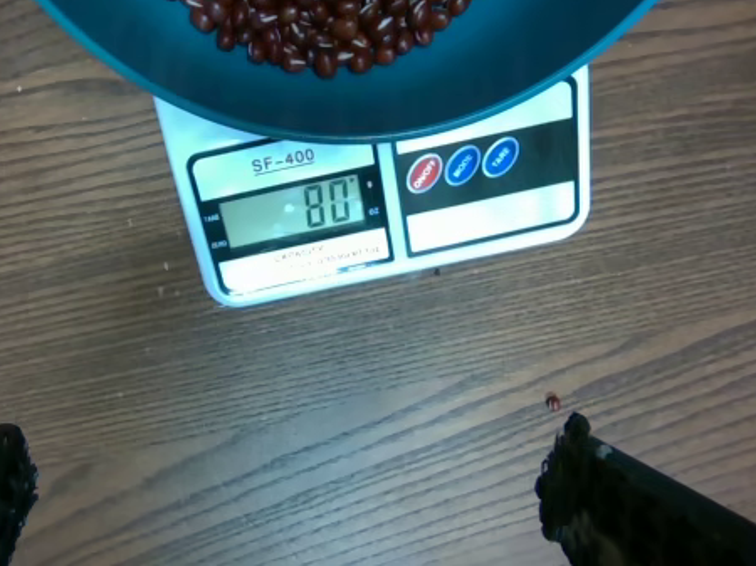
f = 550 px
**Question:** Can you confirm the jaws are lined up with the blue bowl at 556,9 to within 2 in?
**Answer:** no

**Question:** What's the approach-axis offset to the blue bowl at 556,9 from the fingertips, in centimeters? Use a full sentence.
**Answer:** Looking down the gripper's axis, the fingertips are behind the blue bowl at 556,9 by 8.4 cm.

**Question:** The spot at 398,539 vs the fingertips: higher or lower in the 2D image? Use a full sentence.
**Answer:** In the 2D image, the spot at 398,539 appears lower than the fingertips.

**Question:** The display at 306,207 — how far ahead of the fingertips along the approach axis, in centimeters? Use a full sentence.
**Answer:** Only counting the approach direction, the display at 306,207 is forward of the fingertip plane by 12.3 cm.

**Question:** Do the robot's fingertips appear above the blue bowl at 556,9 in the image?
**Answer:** No.

